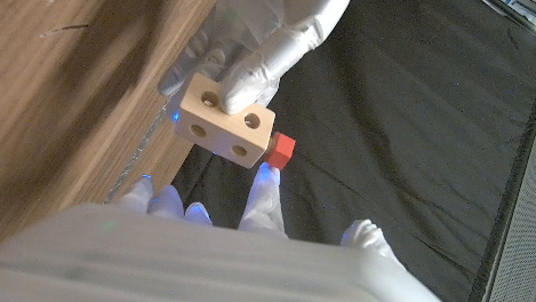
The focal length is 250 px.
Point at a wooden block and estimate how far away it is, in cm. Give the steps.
Pixel: (233, 134)
Edges: (182, 101), (268, 143)
Span in the image = sqrt((268 - 182)**2 + (143 - 101)**2) = 96 px
Physical span ~ 6.1 cm
Distance = focal length * physical span / span in the image = 250 * 6.1 / 96 = 15.9 cm
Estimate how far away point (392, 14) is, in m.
0.785
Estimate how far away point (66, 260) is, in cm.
6.5
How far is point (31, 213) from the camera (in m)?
0.224
